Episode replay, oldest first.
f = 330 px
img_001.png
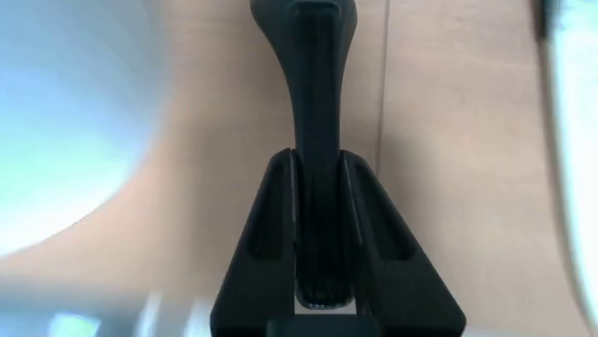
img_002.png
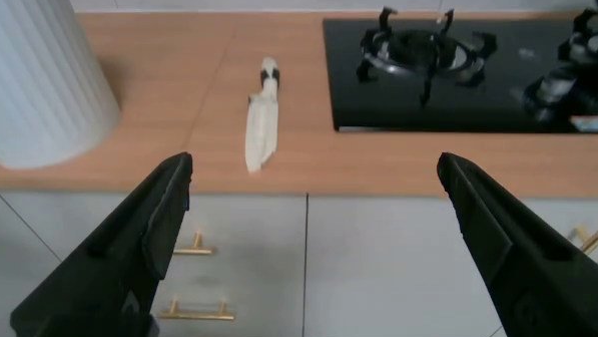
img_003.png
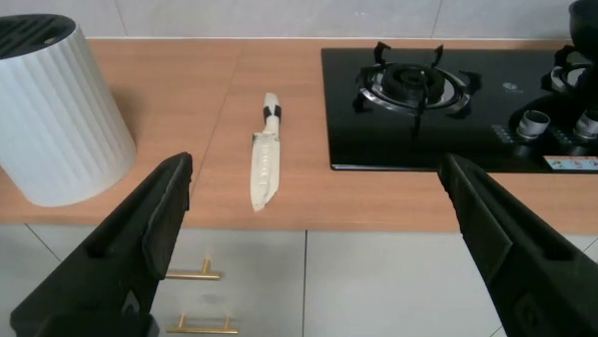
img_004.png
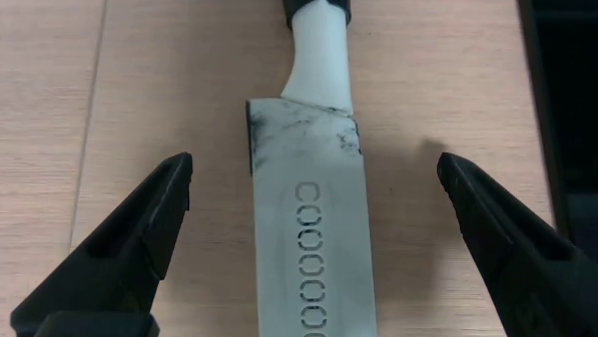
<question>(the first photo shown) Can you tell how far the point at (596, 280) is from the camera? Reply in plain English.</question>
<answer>Depth: 153 millimeters.</answer>
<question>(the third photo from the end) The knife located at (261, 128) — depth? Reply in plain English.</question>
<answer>Approximately 414 millimeters.</answer>
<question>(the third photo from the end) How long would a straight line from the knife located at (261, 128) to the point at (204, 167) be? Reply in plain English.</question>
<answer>roughly 88 millimeters</answer>
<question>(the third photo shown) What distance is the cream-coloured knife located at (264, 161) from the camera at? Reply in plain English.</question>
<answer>That's 470 millimeters.</answer>
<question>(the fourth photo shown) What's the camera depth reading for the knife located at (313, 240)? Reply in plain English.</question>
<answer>123 millimeters or so.</answer>
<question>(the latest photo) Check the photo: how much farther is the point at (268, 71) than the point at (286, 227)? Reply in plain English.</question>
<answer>The point at (268, 71) sits 39 millimeters further back.</answer>
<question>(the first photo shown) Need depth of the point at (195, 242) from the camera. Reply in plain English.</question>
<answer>Approximately 170 millimeters.</answer>
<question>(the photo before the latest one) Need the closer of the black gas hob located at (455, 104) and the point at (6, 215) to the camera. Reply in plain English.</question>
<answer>The point at (6, 215) is in front.</answer>
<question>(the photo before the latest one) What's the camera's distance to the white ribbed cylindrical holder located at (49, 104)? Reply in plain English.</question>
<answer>350 millimeters, roughly.</answer>
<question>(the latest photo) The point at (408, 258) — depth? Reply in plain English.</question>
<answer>It's 137 millimeters away.</answer>
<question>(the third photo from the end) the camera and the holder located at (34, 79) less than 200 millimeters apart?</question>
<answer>nope</answer>
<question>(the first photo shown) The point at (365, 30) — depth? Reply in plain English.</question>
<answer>Depth: 206 millimeters.</answer>
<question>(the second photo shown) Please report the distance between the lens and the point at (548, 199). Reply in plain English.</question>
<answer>About 376 millimeters from the camera.</answer>
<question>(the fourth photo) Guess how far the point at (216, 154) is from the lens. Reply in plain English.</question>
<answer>The camera is 150 millimeters from the point at (216, 154).</answer>
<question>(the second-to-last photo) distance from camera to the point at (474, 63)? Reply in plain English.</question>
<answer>About 733 millimeters from the camera.</answer>
